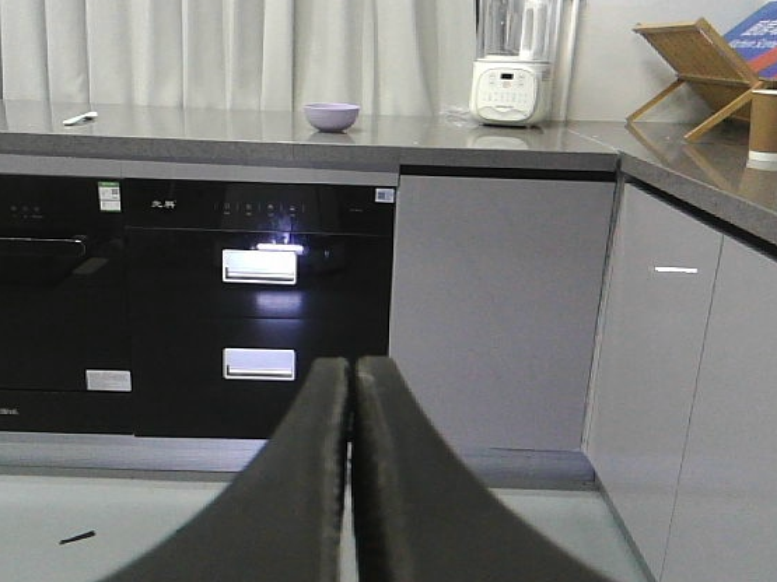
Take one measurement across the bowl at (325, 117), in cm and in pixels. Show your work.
True span ≈ 11.1 cm
Endpoints: (307, 117), (356, 117)
Span in the image = 356 - 307 = 49 px
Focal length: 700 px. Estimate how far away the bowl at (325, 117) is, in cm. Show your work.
Distance = focal length × true span / span in the image = 700 × 11.1 / 49 = 158.6 cm
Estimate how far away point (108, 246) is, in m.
1.527
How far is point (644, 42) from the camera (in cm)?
186.5
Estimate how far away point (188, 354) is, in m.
1.603
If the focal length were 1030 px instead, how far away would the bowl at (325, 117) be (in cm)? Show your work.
Distance = focal length × true span / span in the image = 1030 × 11.1 / 49 = 233.3 cm
